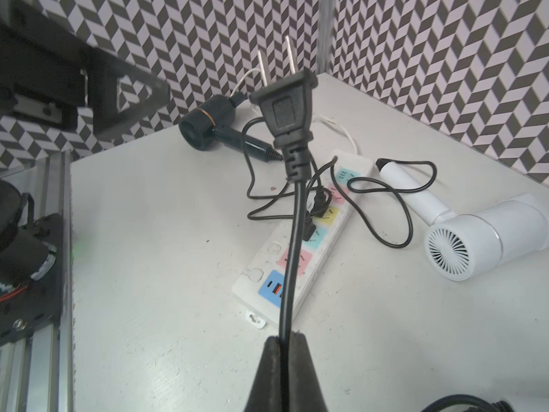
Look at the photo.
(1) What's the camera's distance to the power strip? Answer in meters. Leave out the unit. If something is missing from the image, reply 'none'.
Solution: 0.317
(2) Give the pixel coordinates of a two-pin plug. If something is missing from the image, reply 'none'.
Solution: 285,103
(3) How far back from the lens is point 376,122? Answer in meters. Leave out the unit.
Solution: 0.544
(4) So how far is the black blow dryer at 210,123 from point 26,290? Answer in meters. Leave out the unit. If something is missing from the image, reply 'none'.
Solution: 0.376
